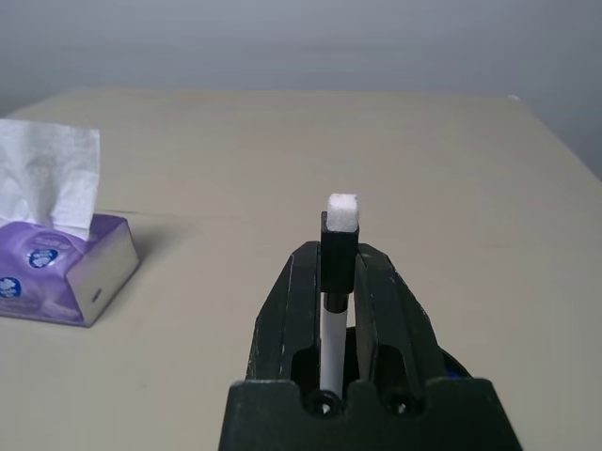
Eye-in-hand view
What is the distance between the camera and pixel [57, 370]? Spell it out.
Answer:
Twelve inches
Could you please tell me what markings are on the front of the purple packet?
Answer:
It has dark blue oval shapes with white designs inside them.
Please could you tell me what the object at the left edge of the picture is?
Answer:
A pack of tissues
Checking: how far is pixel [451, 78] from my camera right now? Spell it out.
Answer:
Forty-nine inches
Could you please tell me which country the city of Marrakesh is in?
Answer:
Marrakesh is in Morocco.
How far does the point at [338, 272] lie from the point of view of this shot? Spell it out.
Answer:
Five inches
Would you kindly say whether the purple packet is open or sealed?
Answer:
It is open, with a white sheet sticking out of the top.
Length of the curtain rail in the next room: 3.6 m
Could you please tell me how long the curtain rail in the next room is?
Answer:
3.6 m
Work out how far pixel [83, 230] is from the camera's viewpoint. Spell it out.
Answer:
Thirteen inches
